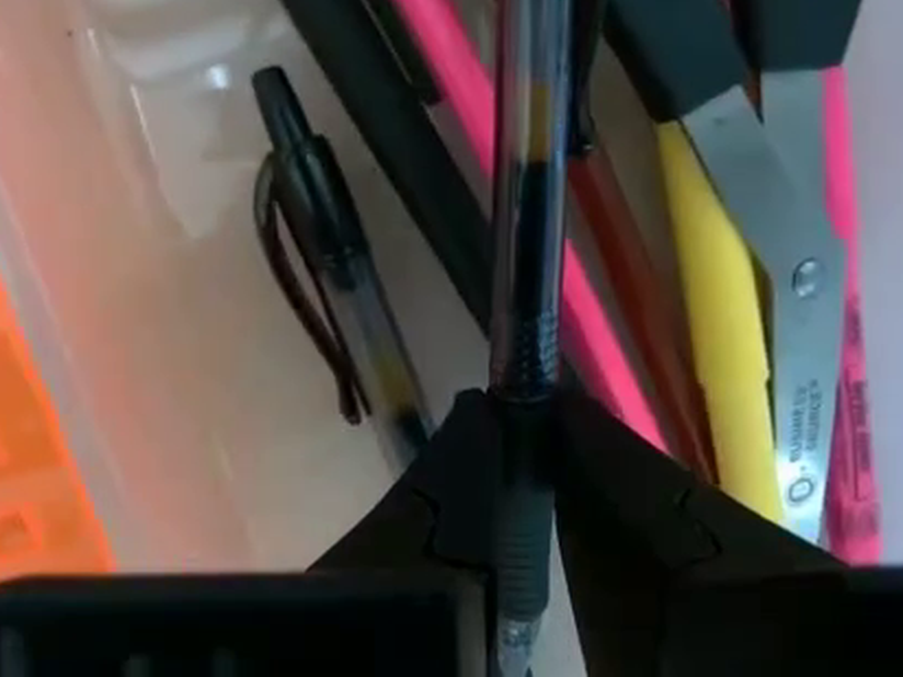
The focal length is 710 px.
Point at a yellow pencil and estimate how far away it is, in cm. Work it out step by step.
Location: (709, 261)
Edge pixels: (688, 328), (764, 315)
Apparent span = √((764 − 688)² + (328 − 315)²) = 77 px
Physical span ≈ 1.2 cm
Depth = focal length × physical span ÷ apparent span = 710 × 1.2 ÷ 77 = 11.1 cm
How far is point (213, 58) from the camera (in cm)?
10.1
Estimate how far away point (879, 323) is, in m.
0.130
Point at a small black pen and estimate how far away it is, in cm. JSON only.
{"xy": [318, 250], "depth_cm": 10.2}
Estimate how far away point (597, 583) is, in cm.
7.8
